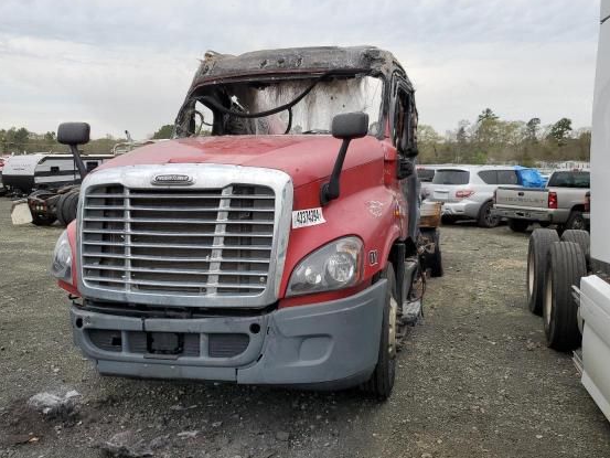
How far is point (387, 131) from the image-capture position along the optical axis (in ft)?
15.7

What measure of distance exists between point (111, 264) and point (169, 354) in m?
0.68

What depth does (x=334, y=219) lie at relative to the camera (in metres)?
3.51

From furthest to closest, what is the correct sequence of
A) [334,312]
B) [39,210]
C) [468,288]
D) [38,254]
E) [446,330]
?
[39,210]
[38,254]
[468,288]
[446,330]
[334,312]

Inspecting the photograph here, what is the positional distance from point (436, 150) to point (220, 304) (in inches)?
2022

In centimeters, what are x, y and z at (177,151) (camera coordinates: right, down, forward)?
(-86, -52, 391)

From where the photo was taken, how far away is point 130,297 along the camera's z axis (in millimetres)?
3452

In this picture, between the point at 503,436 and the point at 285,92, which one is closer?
the point at 503,436

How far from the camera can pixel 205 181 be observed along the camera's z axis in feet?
10.8

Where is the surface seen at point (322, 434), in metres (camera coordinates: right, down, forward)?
(0.11, 1.30, 3.67)

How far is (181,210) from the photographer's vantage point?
3349 mm

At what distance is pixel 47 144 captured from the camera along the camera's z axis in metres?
71.5

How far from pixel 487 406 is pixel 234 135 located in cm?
297

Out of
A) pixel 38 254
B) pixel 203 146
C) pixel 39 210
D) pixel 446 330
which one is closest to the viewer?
pixel 203 146

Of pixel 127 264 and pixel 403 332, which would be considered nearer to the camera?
pixel 127 264

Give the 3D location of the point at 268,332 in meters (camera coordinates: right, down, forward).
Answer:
(-0.20, 0.58, 3.26)

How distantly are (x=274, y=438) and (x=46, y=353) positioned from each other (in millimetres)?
2606

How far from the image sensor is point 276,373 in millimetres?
3279

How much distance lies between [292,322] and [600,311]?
1.77 meters

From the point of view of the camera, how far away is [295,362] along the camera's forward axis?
10.8 feet

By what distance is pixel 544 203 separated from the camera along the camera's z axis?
524 inches

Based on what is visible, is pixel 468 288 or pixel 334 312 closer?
pixel 334 312

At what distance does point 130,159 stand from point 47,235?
11.4 metres
